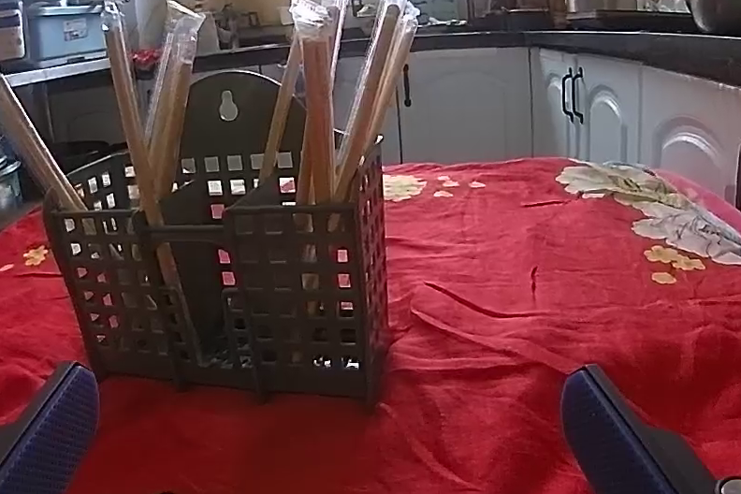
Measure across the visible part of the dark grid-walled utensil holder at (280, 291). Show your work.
Actual size ≈ 17.3 cm
Edges: (209, 383), (228, 72)
Size in pixels = √((228 - 209)² + (383 - 72)²) = 312 px
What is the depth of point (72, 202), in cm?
29.4
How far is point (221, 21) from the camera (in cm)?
208.1
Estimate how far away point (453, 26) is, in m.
1.811
